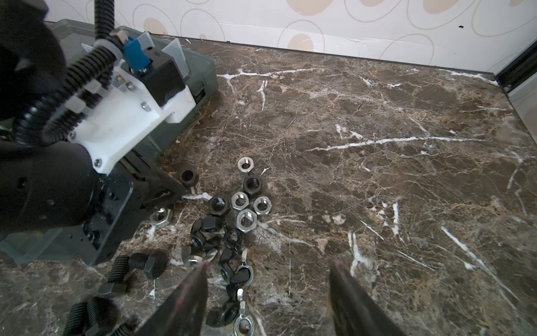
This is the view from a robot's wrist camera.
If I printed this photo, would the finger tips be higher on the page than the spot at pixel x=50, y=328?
Yes
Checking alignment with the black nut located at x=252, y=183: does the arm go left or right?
Left
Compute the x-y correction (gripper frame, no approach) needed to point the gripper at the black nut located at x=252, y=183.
2.1 cm left, 4.1 cm down
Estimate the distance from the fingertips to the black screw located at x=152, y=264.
15.1 cm
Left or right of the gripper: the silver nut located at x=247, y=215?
Left
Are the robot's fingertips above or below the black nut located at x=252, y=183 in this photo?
Below
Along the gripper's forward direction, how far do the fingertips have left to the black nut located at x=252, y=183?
14.8 cm
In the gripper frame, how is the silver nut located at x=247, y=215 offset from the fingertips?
2.6 cm left, 6.1 cm down, 11.4 cm forward
